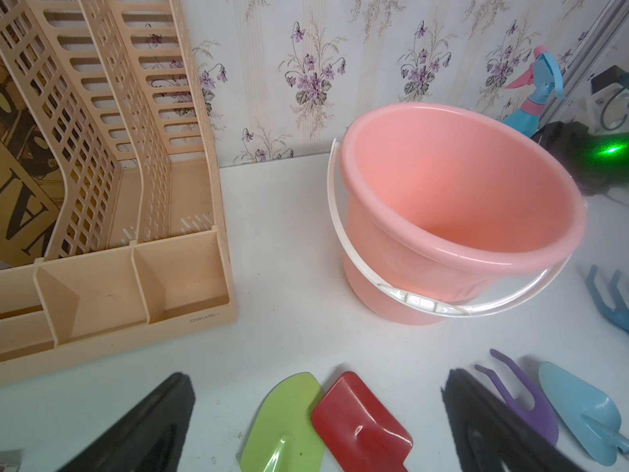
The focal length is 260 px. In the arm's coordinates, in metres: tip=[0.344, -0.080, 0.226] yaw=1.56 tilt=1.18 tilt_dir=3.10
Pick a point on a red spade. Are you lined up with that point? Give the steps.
Red spade: at (359, 425)
Going straight down, the gripper lands at: (304, 441)
Offset right in the picture ~ 0.054 m
Offset up in the picture ~ 0.012 m
Picture right, in the arm's axes = (cos(yaw), sin(yaw)) = (cos(1.56), sin(1.56)) = (0.011, 1.000)
Picture up, in the arm's axes = (-sin(yaw), cos(yaw)) = (-1.000, 0.011)
Move = offset right * picture right + offset up * picture up = 0.054 * (0.011, 1.000) + 0.012 * (-1.000, 0.011) = (-0.011, 0.054) m
Target = tip + move = (0.344, -0.080) + (-0.011, 0.054) = (0.333, -0.026) m
Length of the move = sqrt((-0.011)**2 + 0.054**2) = 0.055 m
Lined up (within 0.02 m)? 0.055 >= 0.02, so no
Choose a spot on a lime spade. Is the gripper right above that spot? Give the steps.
Lime spade: at (282, 425)
Going straight down, the gripper lands at: (304, 441)
Offset right in the picture ~ -0.022 m
Offset up in the picture ~ 0.012 m
Picture right, in the arm's axes = (cos(yaw), sin(yaw)) = (cos(1.56), sin(1.56)) = (0.011, 1.000)
Picture up, in the arm's axes = (-sin(yaw), cos(yaw)) = (-1.000, 0.011)
Move = offset right * picture right + offset up * picture up = -0.022 * (0.011, 1.000) + 0.012 * (-1.000, 0.011) = (-0.012, -0.022) m
Target = tip + move = (0.344, -0.080) + (-0.012, -0.022) = (0.332, -0.102) m
Length of the move = sqrt((-0.012)**2 + (-0.022)**2) = 0.025 m
Lined up (within 0.02 m)? 0.025 >= 0.02, so no
